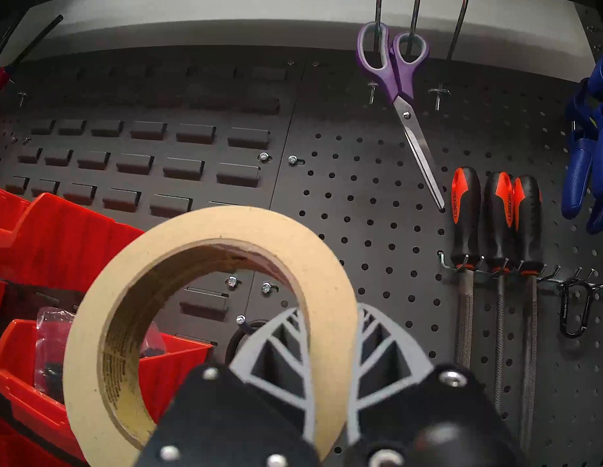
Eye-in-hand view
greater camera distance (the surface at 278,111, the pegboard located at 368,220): the surface at 278,111
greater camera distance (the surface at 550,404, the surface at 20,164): the surface at 20,164
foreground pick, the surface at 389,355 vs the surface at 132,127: the surface at 389,355
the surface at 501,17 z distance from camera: 53 cm
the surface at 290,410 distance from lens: 7 cm
